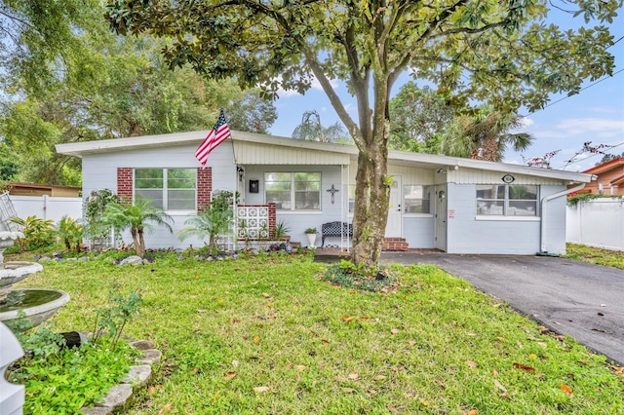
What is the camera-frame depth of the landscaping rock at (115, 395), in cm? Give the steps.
Opposite edges: (98, 404), (132, 386)
Actual span parallel to the image plane ≈ 26.7 cm
Span in the image = sqrt((132 - 98)^2 + (404 - 386)^2) = 38 px
Focal length ≈ 310 px
Depth = focal length * actual span / span in the image = 310 * 26.7 / 38 = 217.8 cm
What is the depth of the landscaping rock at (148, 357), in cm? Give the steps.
Opposite edges: (135, 360), (161, 358)
Actual span parallel to the image plane ≈ 23.3 cm
Span in the image = sqrt((161 - 135)^2 + (360 - 358)^2) = 26 px
Depth = focal length * actual span / span in the image = 310 * 23.3 / 26 = 277.8 cm
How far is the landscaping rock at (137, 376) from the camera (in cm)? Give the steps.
Opposite edges: (124, 378), (150, 378)
Actual span parallel to the image plane ≈ 21.0 cm
Span in the image = 150 - 124 = 26 px
Depth = focal length * actual span / span in the image = 310 * 21.0 / 26 = 250.4 cm
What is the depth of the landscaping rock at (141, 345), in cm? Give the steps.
Opposite edges: (130, 344), (154, 344)
Actual span parallel to the image plane ≈ 23.2 cm
Span in the image = 154 - 130 = 24 px
Depth = focal length * actual span / span in the image = 310 * 23.2 / 24 = 299.7 cm
